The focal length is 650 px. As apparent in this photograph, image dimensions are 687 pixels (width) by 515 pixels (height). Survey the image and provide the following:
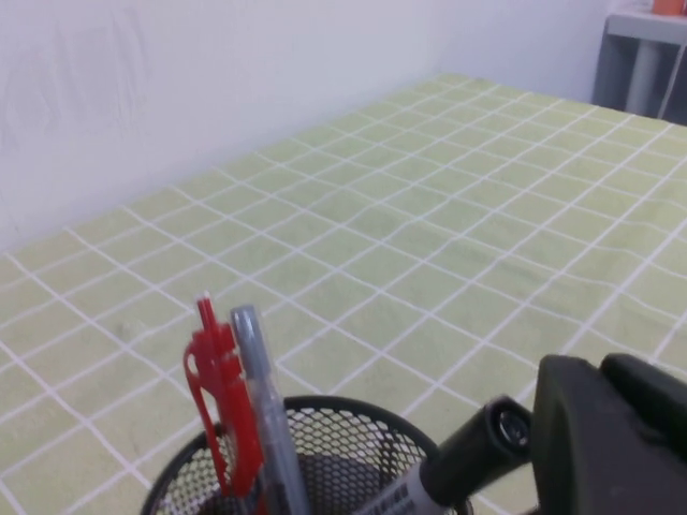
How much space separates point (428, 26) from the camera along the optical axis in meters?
0.778

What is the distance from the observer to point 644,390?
99mm

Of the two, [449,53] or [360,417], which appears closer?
[360,417]

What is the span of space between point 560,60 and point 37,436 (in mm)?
969

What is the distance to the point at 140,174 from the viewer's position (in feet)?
1.865

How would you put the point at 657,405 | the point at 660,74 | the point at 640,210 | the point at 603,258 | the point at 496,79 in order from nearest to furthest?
the point at 657,405 < the point at 603,258 < the point at 640,210 < the point at 496,79 < the point at 660,74

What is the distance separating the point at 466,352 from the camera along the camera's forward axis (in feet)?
1.248

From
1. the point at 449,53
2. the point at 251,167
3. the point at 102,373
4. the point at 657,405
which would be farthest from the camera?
the point at 449,53

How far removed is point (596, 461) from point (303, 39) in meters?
0.623

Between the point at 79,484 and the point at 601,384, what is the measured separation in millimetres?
285

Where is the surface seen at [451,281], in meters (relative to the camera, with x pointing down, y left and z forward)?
(0.010, -0.077, 0.439)

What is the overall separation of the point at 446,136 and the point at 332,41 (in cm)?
15.7

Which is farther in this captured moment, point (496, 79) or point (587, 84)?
point (587, 84)

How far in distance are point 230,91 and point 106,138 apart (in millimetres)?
128

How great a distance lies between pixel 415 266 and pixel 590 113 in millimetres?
351

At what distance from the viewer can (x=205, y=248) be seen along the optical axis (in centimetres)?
48.5

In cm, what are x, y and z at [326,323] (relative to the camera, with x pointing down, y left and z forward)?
(3.6, 0.6, 40.6)

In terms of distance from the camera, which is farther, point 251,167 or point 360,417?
point 251,167

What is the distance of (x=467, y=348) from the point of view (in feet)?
1.256

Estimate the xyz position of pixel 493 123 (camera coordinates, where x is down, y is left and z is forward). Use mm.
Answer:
(-146, -160, 668)

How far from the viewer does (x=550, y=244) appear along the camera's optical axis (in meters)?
0.475

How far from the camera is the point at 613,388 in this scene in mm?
99

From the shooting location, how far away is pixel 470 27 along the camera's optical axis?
0.840 meters
